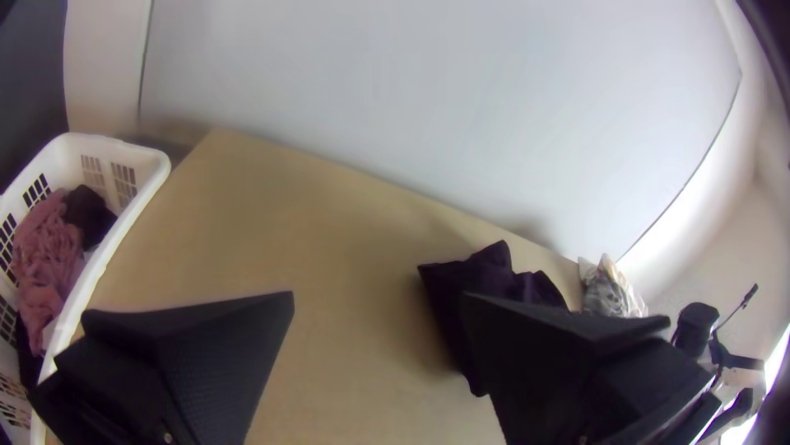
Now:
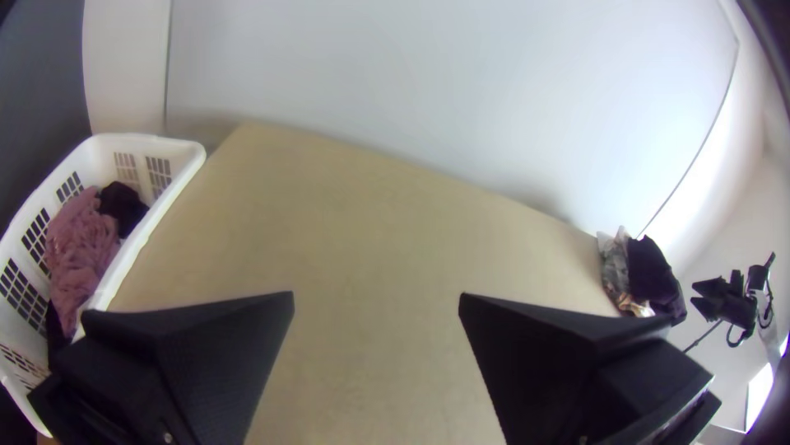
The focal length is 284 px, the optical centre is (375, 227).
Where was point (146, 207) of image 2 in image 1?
[113, 216]
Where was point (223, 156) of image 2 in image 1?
[192, 166]
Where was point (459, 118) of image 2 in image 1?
[446, 137]
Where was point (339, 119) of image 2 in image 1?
[317, 129]
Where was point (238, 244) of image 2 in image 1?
[198, 278]
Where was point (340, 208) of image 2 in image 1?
[311, 238]
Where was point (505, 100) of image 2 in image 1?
[496, 121]
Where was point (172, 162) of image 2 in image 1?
[137, 171]
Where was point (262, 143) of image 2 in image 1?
[232, 155]
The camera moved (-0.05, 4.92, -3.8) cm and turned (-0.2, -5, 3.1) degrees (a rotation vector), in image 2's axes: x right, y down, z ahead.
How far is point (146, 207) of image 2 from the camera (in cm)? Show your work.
In image 1: (113, 216)
Lens distortion: too large to triangulate
Depth by eye ≈ 50.3 cm
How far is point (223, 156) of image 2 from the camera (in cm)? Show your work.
In image 1: (192, 166)
Lens distortion: too large to triangulate
Depth by eye ≈ 46.7 cm
